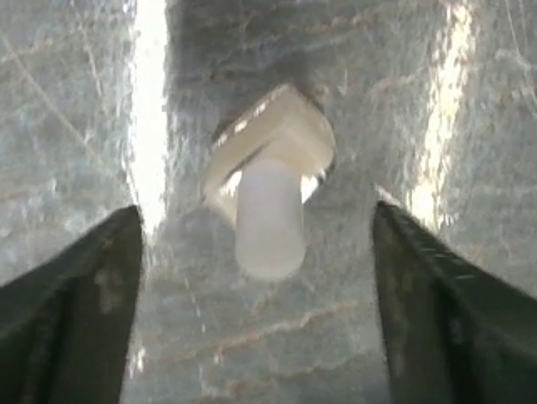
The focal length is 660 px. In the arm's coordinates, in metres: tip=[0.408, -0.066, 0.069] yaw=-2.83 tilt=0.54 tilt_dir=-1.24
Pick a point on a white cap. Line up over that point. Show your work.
White cap: at (272, 247)
Where the gripper would land: (257, 222)
Error right in the picture ≈ 0.003 m
Error up in the picture ≈ -0.001 m
Picture right, in the arm's axes = (cos(yaw), sin(yaw)) = (cos(-2.83), sin(-2.83)) = (-0.952, -0.307)
Picture up, in the arm's axes = (-sin(yaw), cos(yaw)) = (0.307, -0.952)
Move = error right · picture right + error up · picture up = 0.003 · (-0.952, -0.307) + (-0.001) · (0.307, -0.952) = (-0.003, 0.000) m
New position = tip + move = (0.408, -0.066) + (-0.003, 0.000) = (0.405, -0.066) m
Length of the move = √((-0.003)² + 0.000²) = 0.003 m
Lined up before moving (within 0.02 m)? 0.003 < 0.02, so yes
